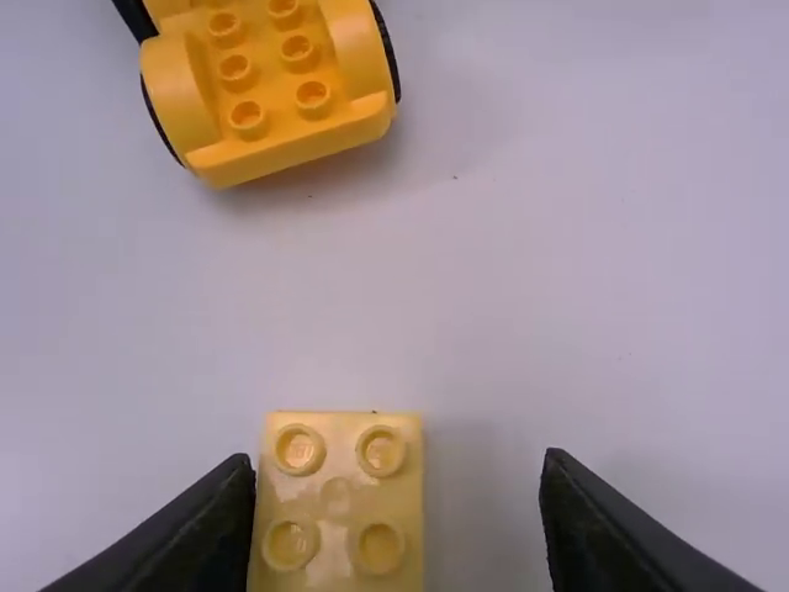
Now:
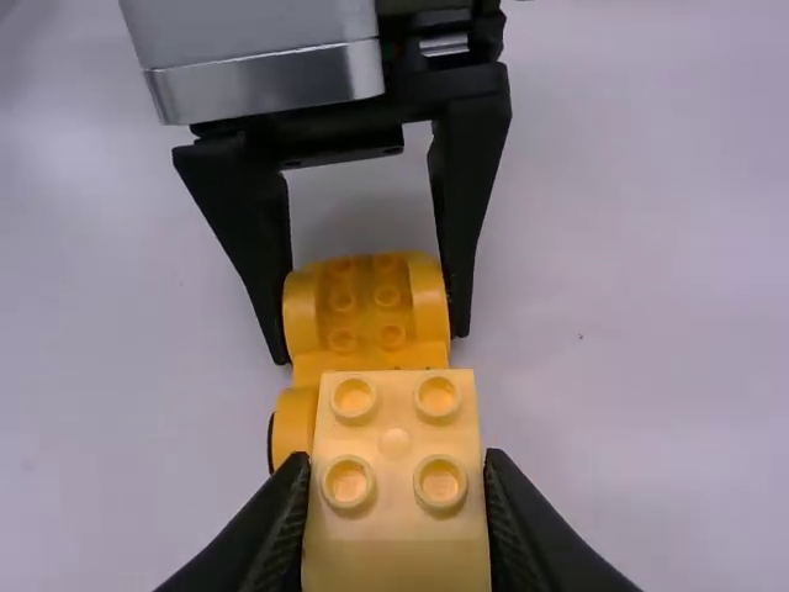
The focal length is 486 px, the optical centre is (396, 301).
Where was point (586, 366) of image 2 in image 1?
[484, 25]
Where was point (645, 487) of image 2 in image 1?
[556, 121]
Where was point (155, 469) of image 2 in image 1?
[14, 214]
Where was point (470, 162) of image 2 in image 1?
out of view
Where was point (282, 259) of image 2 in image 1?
moved
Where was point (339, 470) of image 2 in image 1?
moved
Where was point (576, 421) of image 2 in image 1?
[477, 76]
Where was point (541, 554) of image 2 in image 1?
on the gripper
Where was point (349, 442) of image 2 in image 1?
moved
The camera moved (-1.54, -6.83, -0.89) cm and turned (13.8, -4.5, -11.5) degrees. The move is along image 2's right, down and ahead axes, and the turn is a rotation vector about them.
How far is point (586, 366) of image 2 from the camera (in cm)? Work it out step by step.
Match in image 1: (484, 25)
Lens distortion: small
With the camera's turn undone = (484, 25) rotated by (-13.8, 4.5, 11.5) degrees = (552, 183)
Shift in y = 183 - 366 = -183 px
Pixels from centre = 183 - 301 = -118 px
Depth = (focal length * move down - pixels from centre * move ahead) / shift = (486 * (-6.83) - (-118) * (-0.89)) / (-183) = (-3319.38 - 105.02) / (-183) = -3424.4 / (-183) = 18.7 cm
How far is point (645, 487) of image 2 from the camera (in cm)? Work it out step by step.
Match in image 1: (556, 121)
Lens distortion: small
With the camera's turn undone = (556, 121) rotated by (-13.8, 4.5, 11.5) degrees = (611, 279)
Shift in y = 279 - 487 = -208 px
Pixels from centre = 279 - 301 = -22 px
Depth = (focal length * move down - pixels from centre * move ahead) / shift = (486 * (-6.83) - (-22) * (-0.89)) / (-208) = (-3319.38 - 19.58) / (-208) = -3338.96 / (-208) = 16.1 cm
